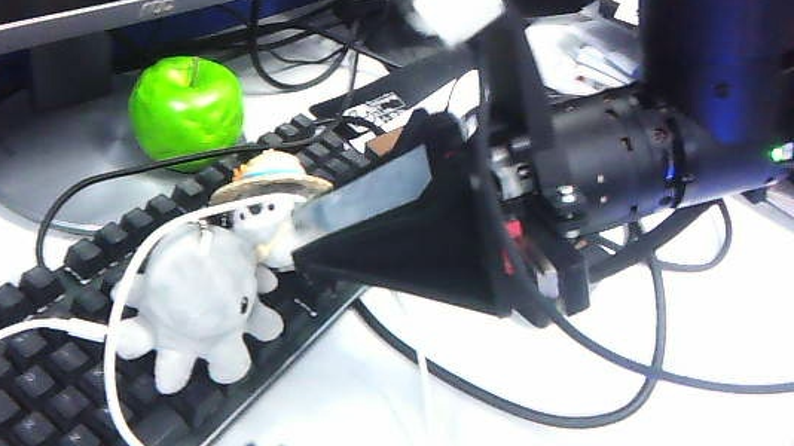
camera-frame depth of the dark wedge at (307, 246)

28.4 cm

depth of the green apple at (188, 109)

45.8 cm

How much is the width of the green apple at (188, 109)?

7.9 cm

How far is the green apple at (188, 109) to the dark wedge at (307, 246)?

21.0 cm

